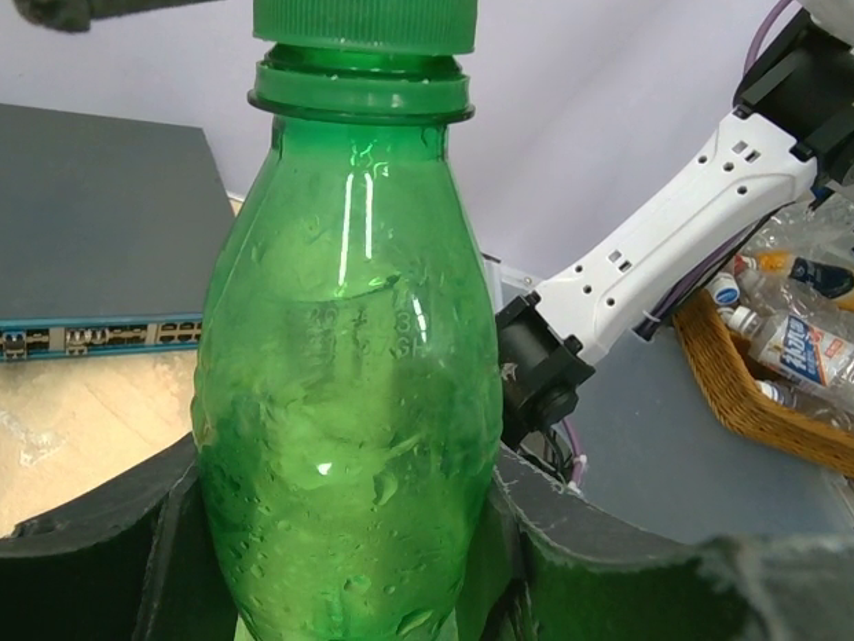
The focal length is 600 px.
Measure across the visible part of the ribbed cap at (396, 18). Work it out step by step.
True size ≈ 2.9 cm
Opposite edges: (255, 18), (476, 18)
Apparent size = 476 - 255 = 221 px
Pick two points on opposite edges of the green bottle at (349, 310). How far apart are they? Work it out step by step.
True size ≈ 4.3 cm
Opposite edges: (205, 310), (491, 310)
Apparent size = 491 - 205 = 286 px
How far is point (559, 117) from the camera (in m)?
0.65
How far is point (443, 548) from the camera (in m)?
0.09
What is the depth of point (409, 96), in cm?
7.5
